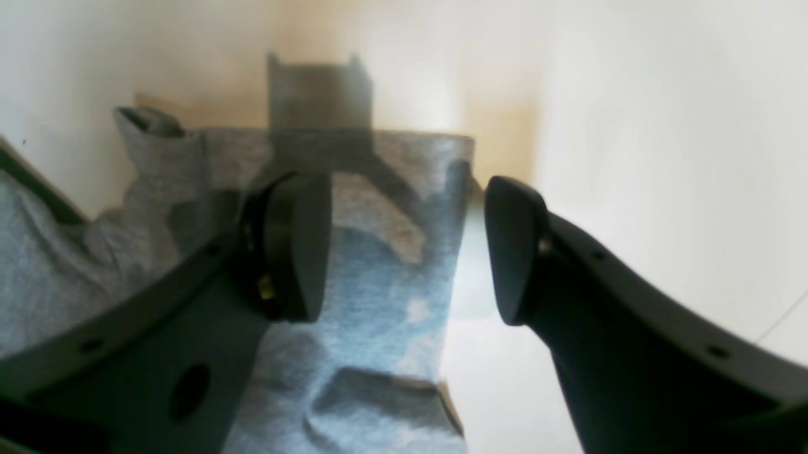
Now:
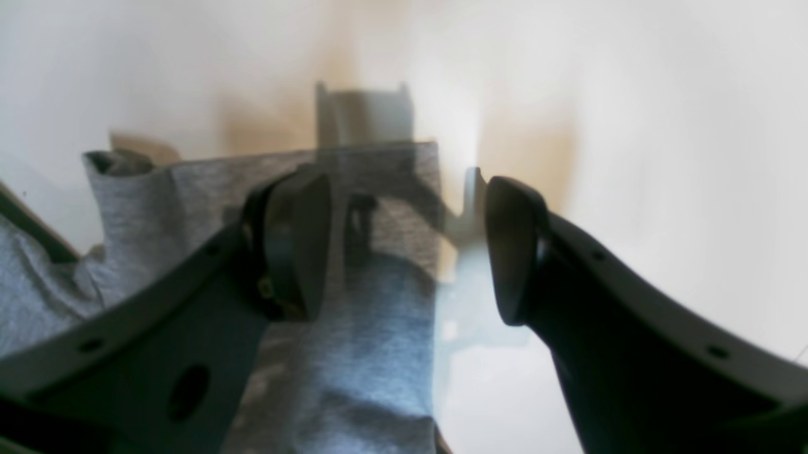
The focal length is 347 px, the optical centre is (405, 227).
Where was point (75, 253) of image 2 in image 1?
[80, 213]
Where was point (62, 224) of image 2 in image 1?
[71, 182]
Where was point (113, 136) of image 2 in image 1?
[138, 94]
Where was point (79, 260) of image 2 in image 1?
[89, 221]
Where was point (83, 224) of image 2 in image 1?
[97, 183]
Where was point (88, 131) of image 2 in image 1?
[110, 80]
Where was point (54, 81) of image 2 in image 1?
[71, 21]
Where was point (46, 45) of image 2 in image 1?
out of view
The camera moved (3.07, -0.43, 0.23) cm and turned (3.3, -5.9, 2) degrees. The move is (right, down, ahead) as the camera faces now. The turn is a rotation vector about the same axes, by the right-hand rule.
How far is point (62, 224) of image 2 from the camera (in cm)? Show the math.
Same point in image 1: (71, 182)
Lens distortion: small
Corrected for the turn = (71, 182) rotated by (-3.3, 5.9, -2) degrees = (134, 215)
Disparity in x = 134 - 62 = 72 px
Pixels from centre = 134 - 405 = -271 px
Depth = (focal length * move right - pixels from centre * move ahead) / disparity = (347 * 3.07 - (-271) * 0.23) / 72 = (1065.29 - (-62.33)) / 72 = 1127.62 / 72 = 15.7 cm
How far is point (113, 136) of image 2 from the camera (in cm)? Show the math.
Same point in image 1: (138, 94)
Lens distortion: small
Corrected for the turn = (138, 94) rotated by (-3.3, 5.9, -2) degrees = (191, 133)
Disparity in x = 191 - 113 = 78 px
Pixels from centre = 191 - 405 = -214 px
Depth = (focal length * move right - pixels from centre * move ahead) / disparity = (347 * 3.07 - (-214) * 0.23) / 78 = (1065.29 - (-49.22)) / 78 = 1114.51 / 78 = 14.3 cm
